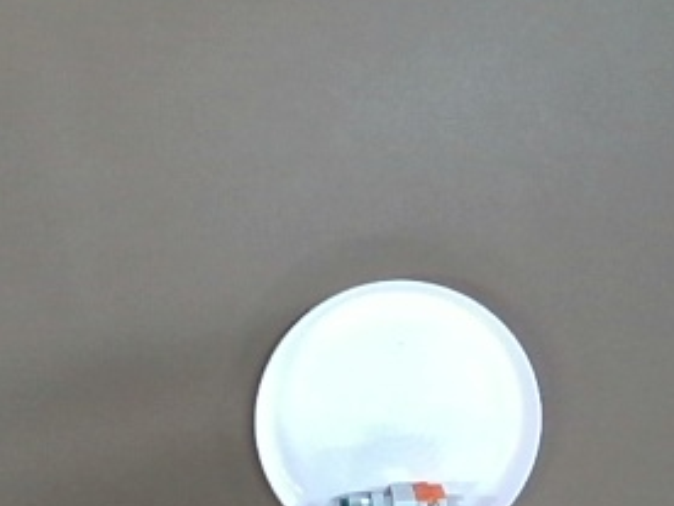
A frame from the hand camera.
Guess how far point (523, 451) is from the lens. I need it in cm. 62 cm
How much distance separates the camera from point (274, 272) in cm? 62 cm
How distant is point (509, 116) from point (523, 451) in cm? 22 cm
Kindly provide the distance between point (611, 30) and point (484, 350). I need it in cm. 22 cm
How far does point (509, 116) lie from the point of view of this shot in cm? 62 cm
